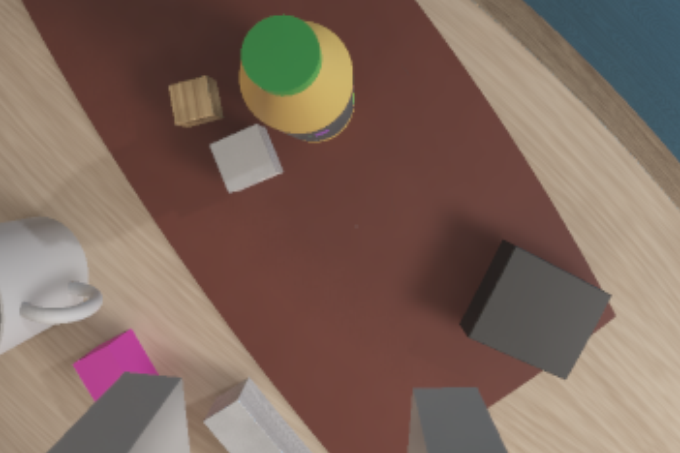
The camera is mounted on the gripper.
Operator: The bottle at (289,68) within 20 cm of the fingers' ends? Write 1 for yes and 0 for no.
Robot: 1
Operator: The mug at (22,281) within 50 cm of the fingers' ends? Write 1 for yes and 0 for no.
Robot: 1
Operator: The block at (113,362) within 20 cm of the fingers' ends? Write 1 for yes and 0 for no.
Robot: 0
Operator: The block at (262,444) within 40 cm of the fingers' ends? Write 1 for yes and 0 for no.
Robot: 1
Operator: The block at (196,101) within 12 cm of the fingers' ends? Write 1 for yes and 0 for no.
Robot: 0
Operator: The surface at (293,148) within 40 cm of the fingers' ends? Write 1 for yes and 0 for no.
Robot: 1
